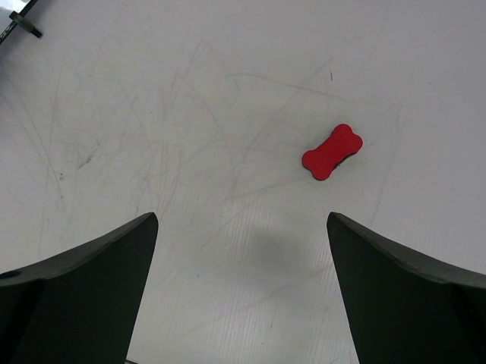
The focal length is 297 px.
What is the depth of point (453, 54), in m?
0.367
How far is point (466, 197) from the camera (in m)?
0.339
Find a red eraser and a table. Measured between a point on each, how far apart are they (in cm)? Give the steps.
Red eraser: at (332, 152), depth: about 35.3 cm
Table: at (152, 114), depth: about 41.7 cm
Difference in the image plane: about 24.2 cm
Depth difference = 41.7 - 35.3 = 6.4 cm
Total distance = sqrt(difference in the image plane^2 + depth difference^2) = sqrt(24.2^2 + 6.4^2) = 25.0 cm
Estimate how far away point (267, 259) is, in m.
0.362
